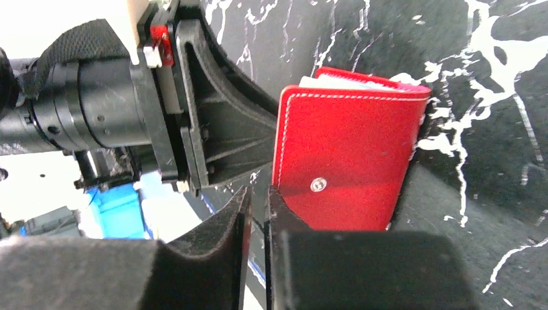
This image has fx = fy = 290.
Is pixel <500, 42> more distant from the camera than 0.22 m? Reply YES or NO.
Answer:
NO
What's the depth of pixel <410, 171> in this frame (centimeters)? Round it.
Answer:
about 17 cm
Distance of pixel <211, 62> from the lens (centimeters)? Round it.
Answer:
about 15 cm
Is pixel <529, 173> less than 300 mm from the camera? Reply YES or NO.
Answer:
YES
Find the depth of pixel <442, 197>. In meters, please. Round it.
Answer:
about 0.16 m
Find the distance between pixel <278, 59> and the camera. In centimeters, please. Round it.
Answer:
about 23 cm
